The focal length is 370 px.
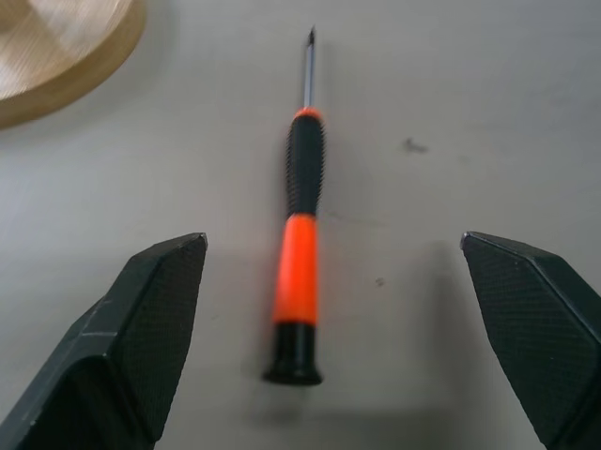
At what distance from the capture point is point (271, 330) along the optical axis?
105mm

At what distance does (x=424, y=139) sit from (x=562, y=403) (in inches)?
3.88

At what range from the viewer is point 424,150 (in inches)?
5.35

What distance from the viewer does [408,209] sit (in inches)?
4.82

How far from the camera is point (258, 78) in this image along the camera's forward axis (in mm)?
157

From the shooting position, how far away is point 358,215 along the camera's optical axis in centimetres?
12.2

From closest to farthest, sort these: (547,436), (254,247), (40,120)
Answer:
(547,436) → (254,247) → (40,120)

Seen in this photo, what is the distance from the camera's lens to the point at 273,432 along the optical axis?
9.2 cm

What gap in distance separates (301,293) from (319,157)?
0.168 feet

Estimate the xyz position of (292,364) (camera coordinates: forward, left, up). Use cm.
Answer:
(9.5, 0.2, -3.6)

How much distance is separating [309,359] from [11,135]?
0.492ft

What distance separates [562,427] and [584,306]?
0.87 inches

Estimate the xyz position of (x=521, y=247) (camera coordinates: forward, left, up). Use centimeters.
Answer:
(8.1, -4.9, -0.5)

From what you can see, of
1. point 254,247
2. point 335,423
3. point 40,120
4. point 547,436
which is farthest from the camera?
point 40,120

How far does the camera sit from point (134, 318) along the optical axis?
0.06m

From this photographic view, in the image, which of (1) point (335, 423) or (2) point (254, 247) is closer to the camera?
(1) point (335, 423)

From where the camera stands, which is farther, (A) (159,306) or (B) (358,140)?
(B) (358,140)

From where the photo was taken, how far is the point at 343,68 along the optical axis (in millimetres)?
158

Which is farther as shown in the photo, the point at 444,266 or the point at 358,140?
the point at 358,140

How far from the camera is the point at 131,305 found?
6.3 centimetres

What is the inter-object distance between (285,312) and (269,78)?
10.3cm

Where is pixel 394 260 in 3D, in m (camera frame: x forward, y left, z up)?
(0.116, -0.030, -0.011)
